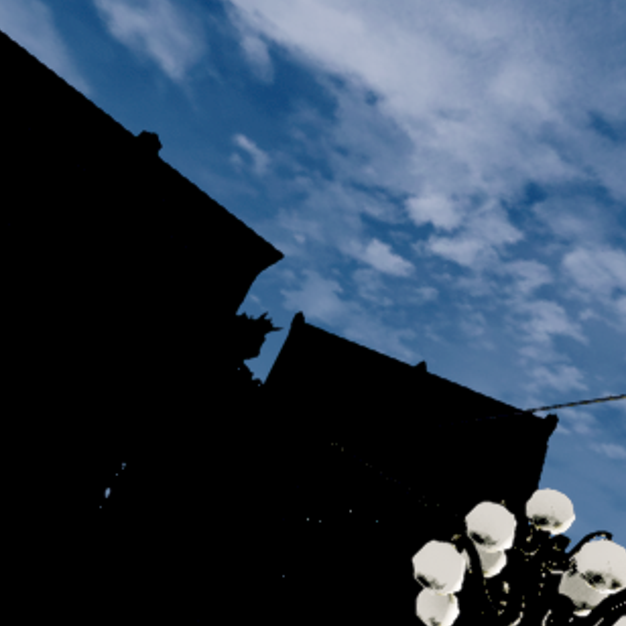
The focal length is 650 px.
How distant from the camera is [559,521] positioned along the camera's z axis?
3.52 m

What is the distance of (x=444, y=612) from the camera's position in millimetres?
3709

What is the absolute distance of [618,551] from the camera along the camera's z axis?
3.13 m

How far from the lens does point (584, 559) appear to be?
10.4 feet
